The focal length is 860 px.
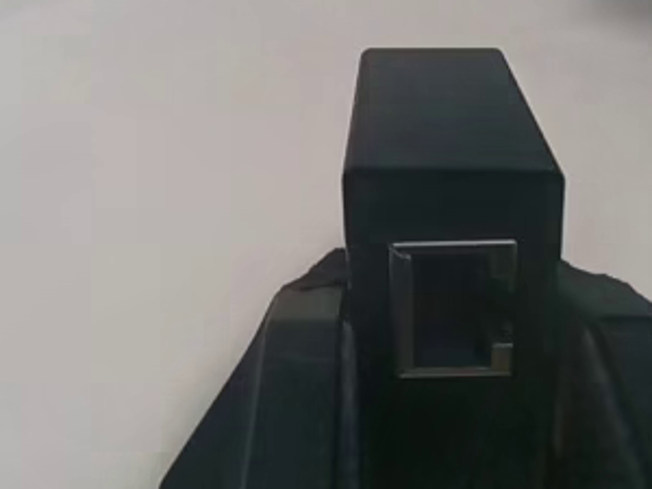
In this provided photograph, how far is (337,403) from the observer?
7.0 centimetres

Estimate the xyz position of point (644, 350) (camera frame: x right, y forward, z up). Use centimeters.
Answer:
(2.7, 7.2, -0.9)

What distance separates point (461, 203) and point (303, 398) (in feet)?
0.07

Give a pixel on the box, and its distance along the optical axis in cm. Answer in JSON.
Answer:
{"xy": [455, 318], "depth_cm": 7.8}

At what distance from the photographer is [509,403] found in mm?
79

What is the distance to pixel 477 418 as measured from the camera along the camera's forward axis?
3.15 inches

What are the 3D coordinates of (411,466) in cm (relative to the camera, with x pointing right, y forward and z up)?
(0.8, 8.3, -2.1)

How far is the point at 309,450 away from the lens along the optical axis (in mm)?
65

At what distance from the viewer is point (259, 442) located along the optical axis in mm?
66

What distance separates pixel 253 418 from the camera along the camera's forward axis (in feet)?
0.23

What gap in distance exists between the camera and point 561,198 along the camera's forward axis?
7.6cm

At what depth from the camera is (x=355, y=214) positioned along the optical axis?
0.253 feet

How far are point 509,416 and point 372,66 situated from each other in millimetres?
47

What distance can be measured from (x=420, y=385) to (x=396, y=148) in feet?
0.07
